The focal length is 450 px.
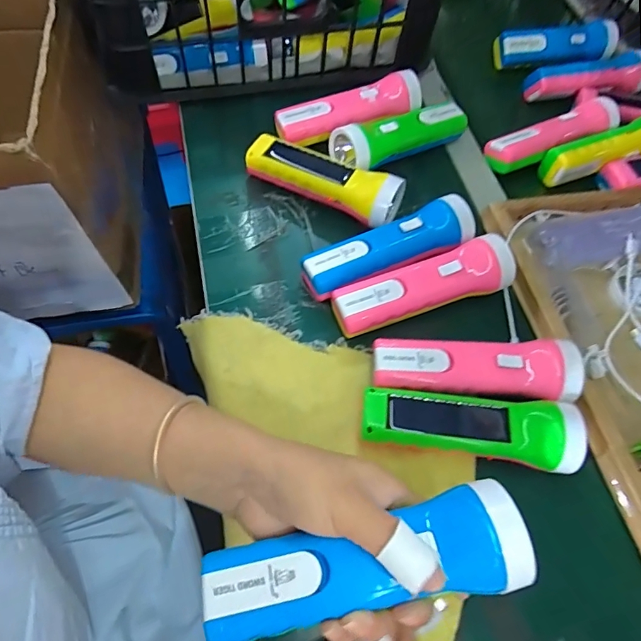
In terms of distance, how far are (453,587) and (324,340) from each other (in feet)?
0.71

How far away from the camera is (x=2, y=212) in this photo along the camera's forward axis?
412 mm

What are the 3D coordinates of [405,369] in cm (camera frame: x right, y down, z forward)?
(6.8, 3.9, 36.2)

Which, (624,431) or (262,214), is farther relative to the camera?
(262,214)

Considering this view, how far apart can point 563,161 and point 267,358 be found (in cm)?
38.8

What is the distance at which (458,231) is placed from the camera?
42.2cm

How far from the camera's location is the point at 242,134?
514 millimetres

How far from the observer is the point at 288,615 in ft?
0.71

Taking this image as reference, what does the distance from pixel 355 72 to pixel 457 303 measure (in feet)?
1.09

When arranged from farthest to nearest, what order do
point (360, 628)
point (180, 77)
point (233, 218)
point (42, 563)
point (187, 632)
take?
point (180, 77)
point (233, 218)
point (187, 632)
point (42, 563)
point (360, 628)

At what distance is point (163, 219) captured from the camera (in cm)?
98.2

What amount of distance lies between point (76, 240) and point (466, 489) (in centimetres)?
42.5

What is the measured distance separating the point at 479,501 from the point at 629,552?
21.6 centimetres

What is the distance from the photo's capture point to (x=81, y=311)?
57.1cm

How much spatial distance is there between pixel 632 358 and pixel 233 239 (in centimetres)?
39.3

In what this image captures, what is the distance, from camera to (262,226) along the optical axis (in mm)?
458

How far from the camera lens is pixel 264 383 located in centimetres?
37.8

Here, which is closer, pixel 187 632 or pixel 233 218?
pixel 187 632

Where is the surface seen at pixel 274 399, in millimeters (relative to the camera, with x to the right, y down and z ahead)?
(-38, 65, 373)

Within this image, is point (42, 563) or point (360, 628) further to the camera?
point (42, 563)

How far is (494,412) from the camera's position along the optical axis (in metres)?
0.34

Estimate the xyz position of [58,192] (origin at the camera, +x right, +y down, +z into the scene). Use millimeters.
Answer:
(-234, -115, 405)

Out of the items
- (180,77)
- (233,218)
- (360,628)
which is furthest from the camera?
(180,77)
